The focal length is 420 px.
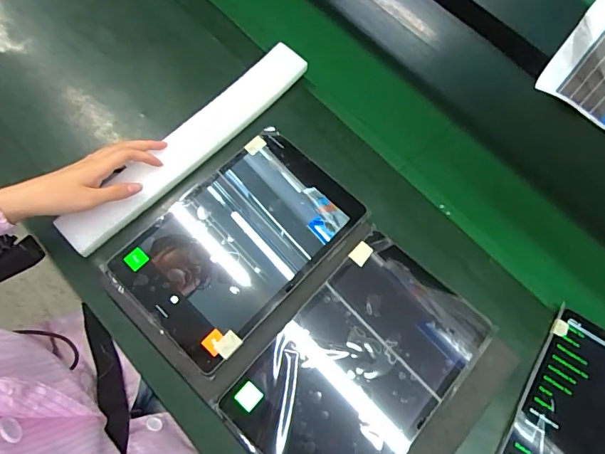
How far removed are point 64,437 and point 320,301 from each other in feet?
0.85

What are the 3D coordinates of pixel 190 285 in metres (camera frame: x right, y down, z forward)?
(-0.121, 0.063, 0.452)

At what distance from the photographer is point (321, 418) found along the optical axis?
16.50 inches

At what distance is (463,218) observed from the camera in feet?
1.81

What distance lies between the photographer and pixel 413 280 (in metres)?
0.47

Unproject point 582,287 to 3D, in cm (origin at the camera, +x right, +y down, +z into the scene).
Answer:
(34.8, 7.5, 51.9)

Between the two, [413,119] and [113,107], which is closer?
[113,107]

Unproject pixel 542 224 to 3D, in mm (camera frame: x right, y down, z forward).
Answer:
(318, -3, 554)

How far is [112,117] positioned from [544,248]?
581mm

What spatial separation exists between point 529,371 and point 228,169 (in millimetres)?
422

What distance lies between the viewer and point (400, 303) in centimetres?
46.1

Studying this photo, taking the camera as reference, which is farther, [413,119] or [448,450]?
[413,119]

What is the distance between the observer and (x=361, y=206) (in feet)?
1.66

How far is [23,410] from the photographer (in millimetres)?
274

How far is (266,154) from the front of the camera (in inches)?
20.34

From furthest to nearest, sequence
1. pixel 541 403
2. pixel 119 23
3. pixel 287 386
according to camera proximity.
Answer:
pixel 119 23
pixel 541 403
pixel 287 386

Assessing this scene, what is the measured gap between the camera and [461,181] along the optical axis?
0.57m

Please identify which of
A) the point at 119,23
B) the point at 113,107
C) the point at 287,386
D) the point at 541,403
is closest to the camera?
the point at 287,386

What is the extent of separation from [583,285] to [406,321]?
248 millimetres

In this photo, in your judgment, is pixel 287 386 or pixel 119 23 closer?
pixel 287 386

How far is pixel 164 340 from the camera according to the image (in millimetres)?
429

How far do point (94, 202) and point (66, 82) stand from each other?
0.21m

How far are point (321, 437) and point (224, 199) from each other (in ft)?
0.90
